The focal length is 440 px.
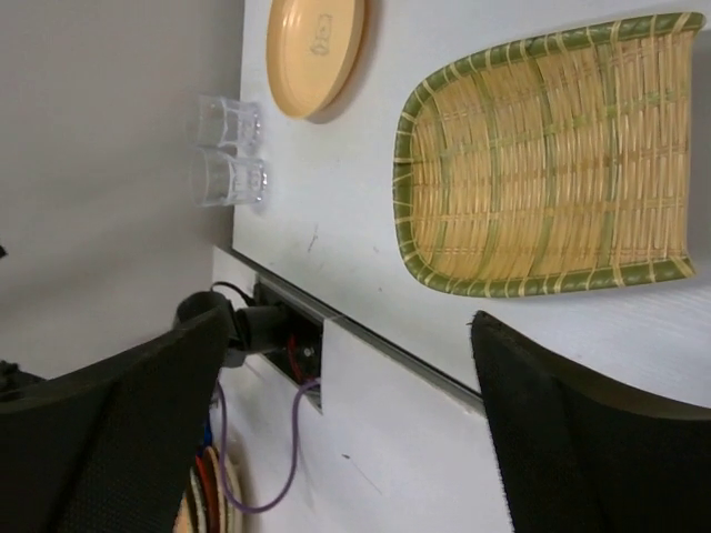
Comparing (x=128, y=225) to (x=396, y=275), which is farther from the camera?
(x=128, y=225)

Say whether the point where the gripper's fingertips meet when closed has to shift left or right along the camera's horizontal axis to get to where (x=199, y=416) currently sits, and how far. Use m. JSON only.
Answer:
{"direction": "left", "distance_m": 0.041}

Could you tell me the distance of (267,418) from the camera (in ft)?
2.200

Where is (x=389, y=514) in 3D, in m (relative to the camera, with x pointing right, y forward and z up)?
(0.025, 0.439, -0.255)

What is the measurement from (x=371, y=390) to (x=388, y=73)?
0.315m

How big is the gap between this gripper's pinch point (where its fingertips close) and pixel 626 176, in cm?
18.3

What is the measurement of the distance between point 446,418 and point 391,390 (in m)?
0.070

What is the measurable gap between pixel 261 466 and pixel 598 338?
1.956 ft

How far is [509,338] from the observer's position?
115mm

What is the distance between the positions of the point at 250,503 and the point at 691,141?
2.583 ft

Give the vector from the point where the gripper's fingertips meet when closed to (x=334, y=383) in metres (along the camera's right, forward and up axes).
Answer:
(-0.029, 0.356, -0.120)

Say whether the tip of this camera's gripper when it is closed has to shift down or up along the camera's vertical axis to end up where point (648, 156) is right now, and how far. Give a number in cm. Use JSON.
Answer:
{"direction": "up", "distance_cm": 7.5}

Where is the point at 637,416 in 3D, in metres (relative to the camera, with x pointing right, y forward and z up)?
(0.039, 0.061, -0.022)

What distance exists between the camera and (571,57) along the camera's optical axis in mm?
249

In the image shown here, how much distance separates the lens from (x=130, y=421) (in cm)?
8.8

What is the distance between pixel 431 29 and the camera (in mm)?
370

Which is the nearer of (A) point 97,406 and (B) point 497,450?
(A) point 97,406

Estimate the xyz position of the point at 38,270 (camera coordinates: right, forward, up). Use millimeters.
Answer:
(-490, 646, -10)

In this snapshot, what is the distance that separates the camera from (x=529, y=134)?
292mm

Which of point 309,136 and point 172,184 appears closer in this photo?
point 309,136

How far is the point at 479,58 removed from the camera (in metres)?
0.292

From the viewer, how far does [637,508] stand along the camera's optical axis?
0.062 metres

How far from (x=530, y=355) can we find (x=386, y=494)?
40.4 cm

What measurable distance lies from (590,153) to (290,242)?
40.9cm

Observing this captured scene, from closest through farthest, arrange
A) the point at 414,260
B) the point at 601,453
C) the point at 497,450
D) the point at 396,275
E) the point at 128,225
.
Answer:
1. the point at 601,453
2. the point at 497,450
3. the point at 414,260
4. the point at 396,275
5. the point at 128,225

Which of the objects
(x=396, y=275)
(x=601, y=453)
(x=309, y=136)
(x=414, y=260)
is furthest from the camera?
(x=309, y=136)

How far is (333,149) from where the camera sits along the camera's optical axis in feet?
1.625
